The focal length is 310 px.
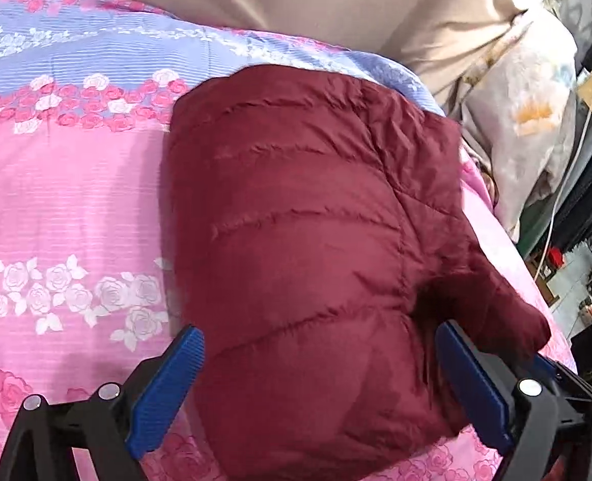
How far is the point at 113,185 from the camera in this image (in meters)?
0.261

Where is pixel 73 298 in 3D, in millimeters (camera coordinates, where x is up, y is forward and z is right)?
(-42, 187, -165)

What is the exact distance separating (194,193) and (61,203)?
0.442 ft

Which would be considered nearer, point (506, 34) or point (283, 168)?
point (283, 168)

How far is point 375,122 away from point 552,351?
0.496 metres

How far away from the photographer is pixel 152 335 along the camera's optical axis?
0.199 meters

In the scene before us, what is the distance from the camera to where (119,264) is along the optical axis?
8.62 inches

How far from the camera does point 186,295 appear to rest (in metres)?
0.203

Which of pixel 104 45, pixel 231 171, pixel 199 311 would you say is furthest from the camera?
pixel 104 45

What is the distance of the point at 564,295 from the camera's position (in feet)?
8.518

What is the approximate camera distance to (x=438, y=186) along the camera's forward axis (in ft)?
0.761

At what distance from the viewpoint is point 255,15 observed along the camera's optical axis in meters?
0.542

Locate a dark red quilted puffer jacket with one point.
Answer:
[313, 261]

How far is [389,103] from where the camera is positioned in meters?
0.250

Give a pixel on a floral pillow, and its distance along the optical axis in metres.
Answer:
(528, 134), 0.553 metres

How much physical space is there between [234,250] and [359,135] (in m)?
0.136

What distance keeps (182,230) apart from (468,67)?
2.683ft

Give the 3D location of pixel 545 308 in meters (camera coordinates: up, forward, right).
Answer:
(-0.140, 0.478, 0.502)

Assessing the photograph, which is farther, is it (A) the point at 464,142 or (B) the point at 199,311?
(A) the point at 464,142
